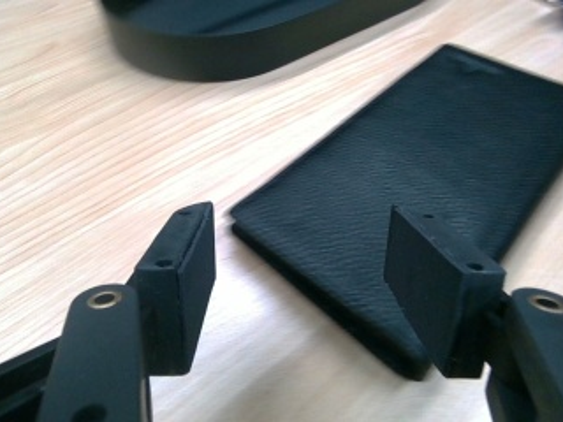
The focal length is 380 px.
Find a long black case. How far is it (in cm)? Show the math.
Location: (453, 150)
Edge pixels: (339, 128), (510, 243)
Span in pixels = √((510 - 339)² + (243 - 128)²) = 206 px
Real span ≈ 9.4 cm
Depth = focal length · real span / span in pixels = 380 · 9.4 / 206 = 17.3 cm
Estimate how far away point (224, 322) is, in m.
0.143
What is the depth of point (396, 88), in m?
0.222
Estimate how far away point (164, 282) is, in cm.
7.2
